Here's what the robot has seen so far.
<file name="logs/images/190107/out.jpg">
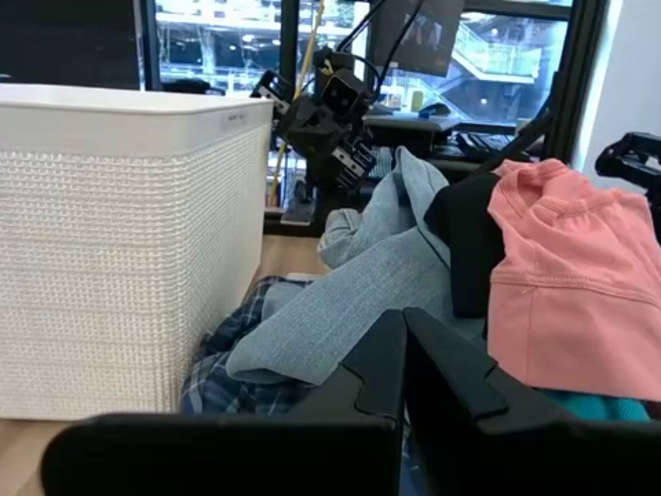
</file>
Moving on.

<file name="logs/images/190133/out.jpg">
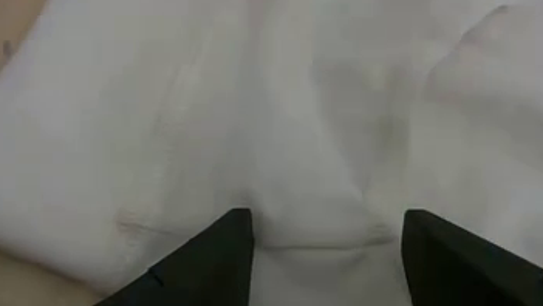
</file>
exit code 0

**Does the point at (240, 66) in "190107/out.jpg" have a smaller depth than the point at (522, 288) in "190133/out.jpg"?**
no

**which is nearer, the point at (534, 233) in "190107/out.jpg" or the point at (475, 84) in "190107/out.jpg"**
point at (534, 233) in "190107/out.jpg"

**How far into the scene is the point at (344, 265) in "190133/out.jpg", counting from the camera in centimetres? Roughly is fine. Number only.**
11

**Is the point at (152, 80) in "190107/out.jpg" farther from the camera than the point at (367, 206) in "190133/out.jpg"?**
yes

